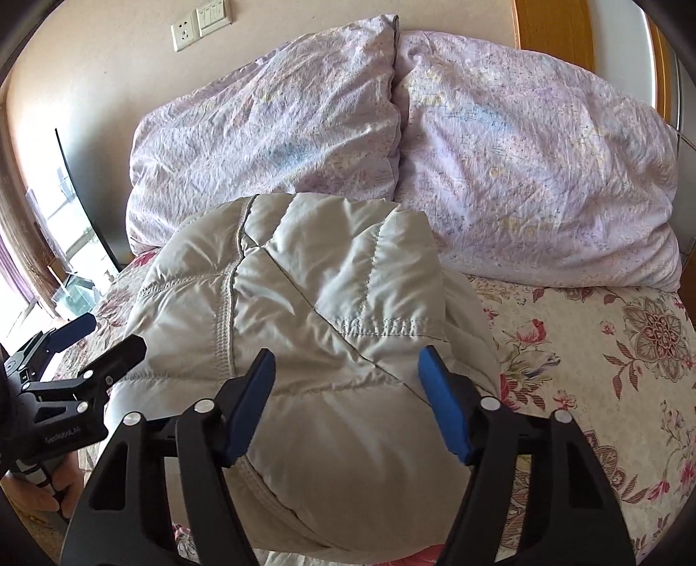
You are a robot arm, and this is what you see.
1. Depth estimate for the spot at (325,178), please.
12.7 in
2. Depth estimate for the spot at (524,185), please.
10.1 in
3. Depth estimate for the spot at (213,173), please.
15.1 in
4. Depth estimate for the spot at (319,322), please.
5.9 in
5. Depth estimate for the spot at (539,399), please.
7.4 in
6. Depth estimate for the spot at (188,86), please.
16.8 in
